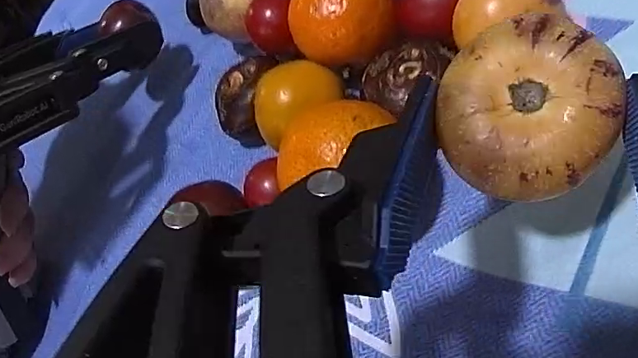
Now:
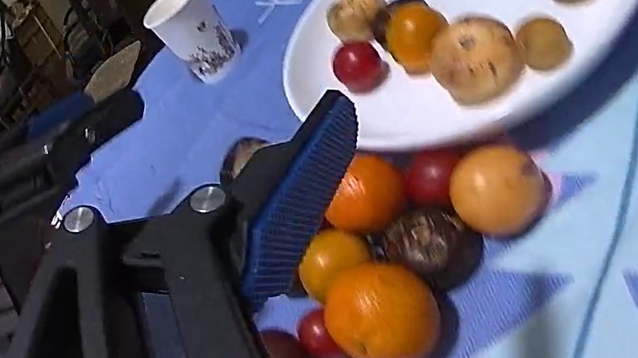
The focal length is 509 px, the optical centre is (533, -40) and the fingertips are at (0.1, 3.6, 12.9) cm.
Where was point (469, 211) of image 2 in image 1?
[472, 41]
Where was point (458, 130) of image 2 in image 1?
out of view
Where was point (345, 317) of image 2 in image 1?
[301, 165]
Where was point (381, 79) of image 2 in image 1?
out of view
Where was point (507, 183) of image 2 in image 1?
[524, 11]
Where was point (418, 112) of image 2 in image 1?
out of view
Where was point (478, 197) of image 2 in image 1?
[486, 23]
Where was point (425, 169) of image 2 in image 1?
out of view
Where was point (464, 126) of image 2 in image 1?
out of view
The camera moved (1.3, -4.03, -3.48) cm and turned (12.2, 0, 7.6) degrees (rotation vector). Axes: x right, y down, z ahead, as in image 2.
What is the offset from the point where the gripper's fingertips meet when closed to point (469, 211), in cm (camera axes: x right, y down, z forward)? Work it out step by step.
Match in image 1: (472, 41)
Lens distortion: too large to triangulate
Estimated depth ≈ 19.4 cm
Right of the camera ≈ -2.7 cm
Down from the camera ≈ 10.6 cm
From the fingertips = (right, down, depth) - fingertips = (-2.7, 10.6, 19.4) - (0.1, 3.6, 12.9) = (-2.8, 7.0, 6.5) cm
Between the fingers? no
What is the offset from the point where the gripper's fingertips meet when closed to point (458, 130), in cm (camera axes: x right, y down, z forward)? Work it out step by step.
Match in image 1: out of view, so can't triangulate
Estimated depth ≈ 21.5 cm
Right of the camera ≈ -3.3 cm
Down from the camera ≈ 7.6 cm
From the fingertips = (right, down, depth) - fingertips = (-3.3, 7.6, 21.5) - (0.1, 3.6, 12.9) = (-3.4, 4.0, 8.6) cm
Between the fingers? no
